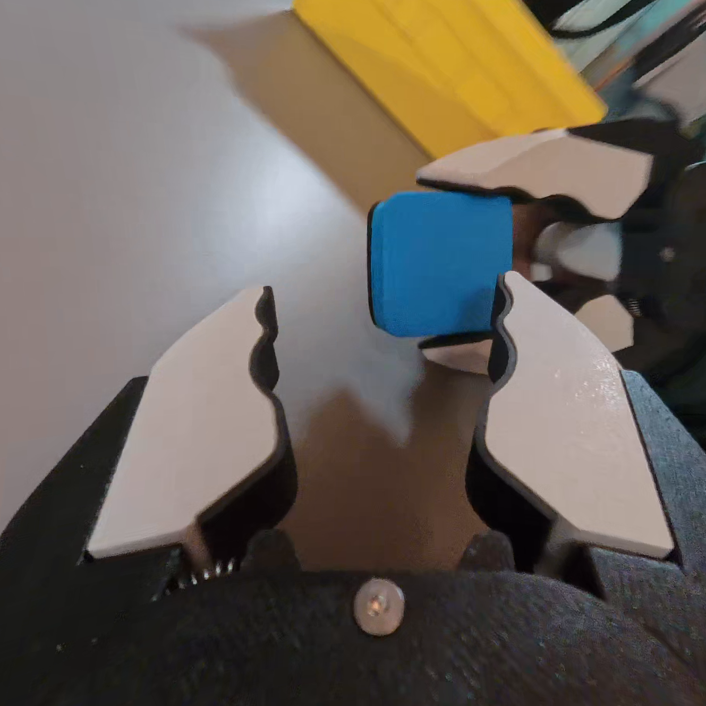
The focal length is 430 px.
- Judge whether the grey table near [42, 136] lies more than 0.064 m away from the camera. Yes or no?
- Yes.
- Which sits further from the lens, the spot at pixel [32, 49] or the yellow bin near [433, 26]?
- The yellow bin near [433, 26].
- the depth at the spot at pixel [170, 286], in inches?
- 6.4 in.
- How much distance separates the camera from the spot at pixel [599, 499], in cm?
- 6.5 cm.
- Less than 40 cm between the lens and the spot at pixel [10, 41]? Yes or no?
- Yes.
